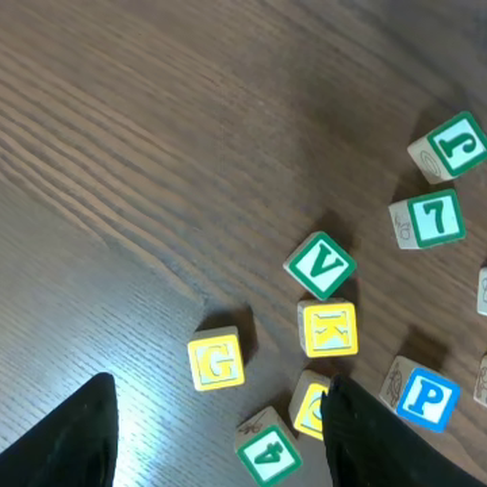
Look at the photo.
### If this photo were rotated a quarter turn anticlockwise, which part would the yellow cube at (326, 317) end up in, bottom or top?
top

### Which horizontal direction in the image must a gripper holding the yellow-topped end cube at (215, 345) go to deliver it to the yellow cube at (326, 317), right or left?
right

